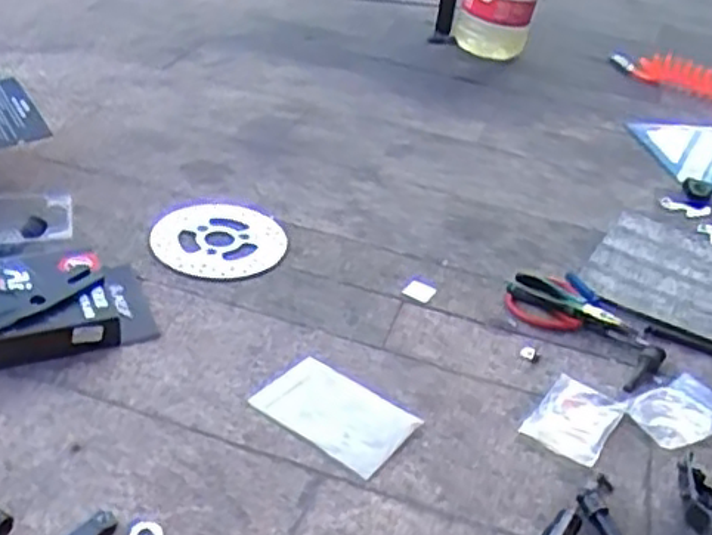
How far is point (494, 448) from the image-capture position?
0.815 meters

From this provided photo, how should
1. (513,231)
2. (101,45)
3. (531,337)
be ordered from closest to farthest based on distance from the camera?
(531,337)
(513,231)
(101,45)

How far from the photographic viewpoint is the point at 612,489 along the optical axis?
0.797 meters

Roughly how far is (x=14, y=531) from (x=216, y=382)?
0.798 ft

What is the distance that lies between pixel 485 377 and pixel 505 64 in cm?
93.3

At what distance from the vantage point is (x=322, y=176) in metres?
1.181

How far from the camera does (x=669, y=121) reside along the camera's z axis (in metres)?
1.611

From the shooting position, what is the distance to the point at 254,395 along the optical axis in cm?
83.1

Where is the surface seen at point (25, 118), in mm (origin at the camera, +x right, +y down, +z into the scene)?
(-414, -186, 1033)

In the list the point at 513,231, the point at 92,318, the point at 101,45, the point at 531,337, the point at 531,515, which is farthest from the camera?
the point at 101,45

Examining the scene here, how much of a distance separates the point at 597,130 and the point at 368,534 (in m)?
0.981

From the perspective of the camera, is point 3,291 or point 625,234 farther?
point 625,234

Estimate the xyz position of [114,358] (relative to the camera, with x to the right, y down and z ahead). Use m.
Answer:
(-0.248, 0.093, 0.845)

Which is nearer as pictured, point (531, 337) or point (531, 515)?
point (531, 515)

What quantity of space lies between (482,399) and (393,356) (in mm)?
106

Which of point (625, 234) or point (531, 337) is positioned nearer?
point (531, 337)

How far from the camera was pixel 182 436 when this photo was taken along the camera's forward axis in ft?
2.543

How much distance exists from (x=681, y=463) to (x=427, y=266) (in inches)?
14.76

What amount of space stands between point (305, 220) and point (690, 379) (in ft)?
1.668

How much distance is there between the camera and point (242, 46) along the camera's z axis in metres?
1.465

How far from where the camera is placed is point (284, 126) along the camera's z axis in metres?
1.289

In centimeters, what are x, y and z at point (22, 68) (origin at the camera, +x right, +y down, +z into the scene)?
(-56.2, -33.5, 139.2)

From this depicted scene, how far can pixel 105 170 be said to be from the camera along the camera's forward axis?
3.677 ft
